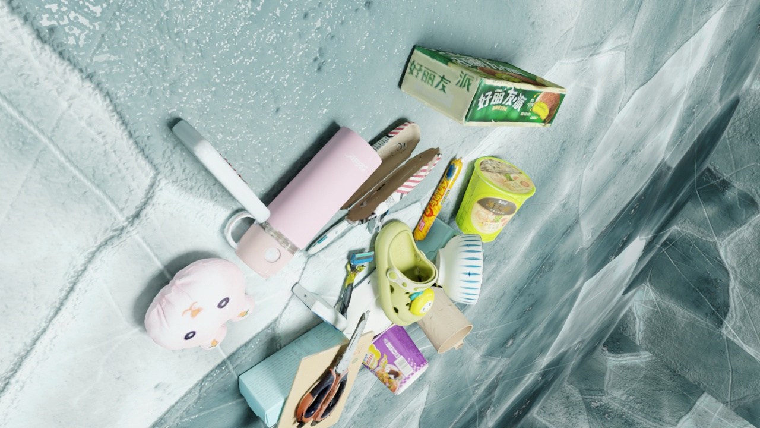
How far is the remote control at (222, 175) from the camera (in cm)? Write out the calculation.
Edges: (176, 123), (267, 218)
Physical size across the view ≈ 13.3 cm
Apparent size = √((267 − 176)² + (218 − 123)²) = 132 px
Focal length ≈ 540 px
Depth = focal length × physical size / apparent size = 540 × 13.3 / 132 = 54.4 cm
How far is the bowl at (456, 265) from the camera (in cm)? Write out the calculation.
Edges: (460, 234), (460, 303)
Physical size across the view ≈ 11.3 cm
Apparent size = 303 − 234 = 69 px
Depth = focal length × physical size / apparent size = 540 × 11.3 / 69 = 88.4 cm
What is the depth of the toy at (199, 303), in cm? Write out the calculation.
Edges: (160, 346), (238, 267)
Physical size across the view ≈ 13.1 cm
Apparent size = √((238 − 160)² + (346 − 267)²) = 111 px
Depth = focal length × physical size / apparent size = 540 × 13.1 / 111 = 63.7 cm
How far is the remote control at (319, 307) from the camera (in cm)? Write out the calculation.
Edges: (293, 285), (346, 327)
Physical size across the view ≈ 10.1 cm
Apparent size = √((346 − 293)² + (327 − 285)²) = 68 px
Depth = focal length × physical size / apparent size = 540 × 10.1 / 68 = 80.2 cm
